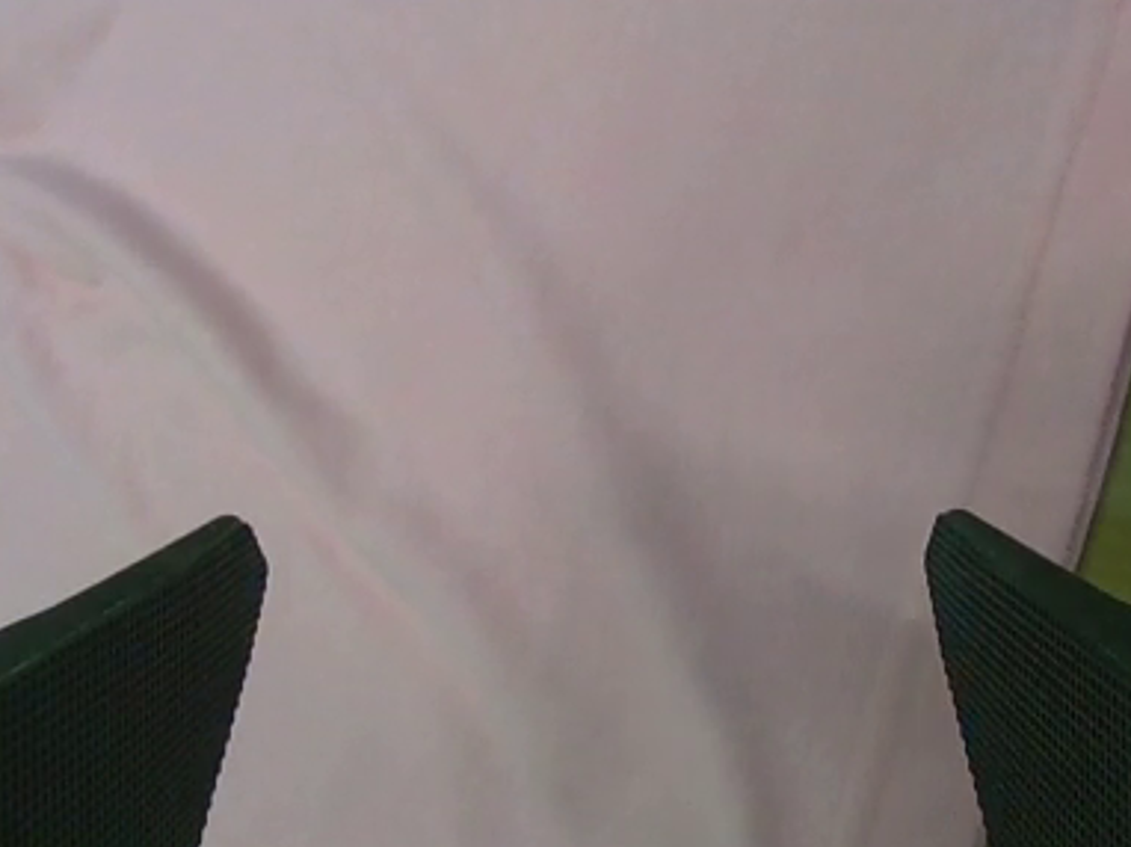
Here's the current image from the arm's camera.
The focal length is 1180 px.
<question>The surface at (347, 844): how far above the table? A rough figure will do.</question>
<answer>0 millimetres</answer>
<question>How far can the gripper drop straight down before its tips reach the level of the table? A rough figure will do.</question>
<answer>72 millimetres</answer>
